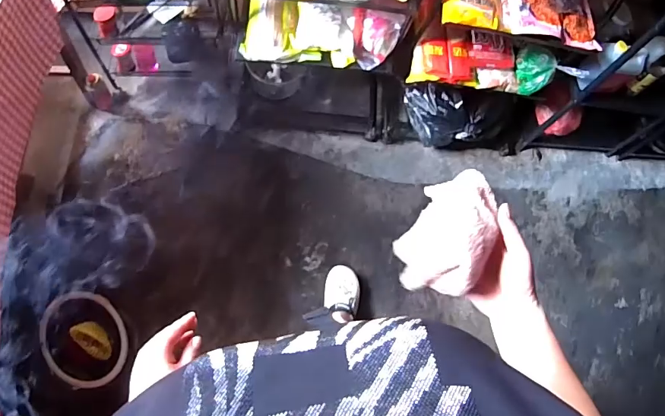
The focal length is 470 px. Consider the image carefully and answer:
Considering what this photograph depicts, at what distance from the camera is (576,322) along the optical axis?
1.528 metres

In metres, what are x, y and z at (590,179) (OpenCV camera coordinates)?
(1.026, -0.096, 1.650)

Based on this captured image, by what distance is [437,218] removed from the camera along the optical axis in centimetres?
52.7

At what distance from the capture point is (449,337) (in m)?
0.333

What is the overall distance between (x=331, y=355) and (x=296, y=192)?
120.8cm

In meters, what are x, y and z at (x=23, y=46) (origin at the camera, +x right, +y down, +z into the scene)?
(-0.698, -0.355, 0.841)

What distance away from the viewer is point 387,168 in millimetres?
1561

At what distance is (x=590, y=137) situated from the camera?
5.440 ft

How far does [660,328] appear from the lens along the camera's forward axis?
5.154 feet

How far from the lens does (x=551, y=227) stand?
63.01 inches

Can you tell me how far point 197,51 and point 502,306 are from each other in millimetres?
1350

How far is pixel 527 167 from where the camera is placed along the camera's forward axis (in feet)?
5.357

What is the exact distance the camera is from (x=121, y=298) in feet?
4.314

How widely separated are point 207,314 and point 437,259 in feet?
3.394

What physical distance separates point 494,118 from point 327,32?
628 mm

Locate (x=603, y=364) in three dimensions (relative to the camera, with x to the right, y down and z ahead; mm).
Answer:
(1054, 623, 1525)
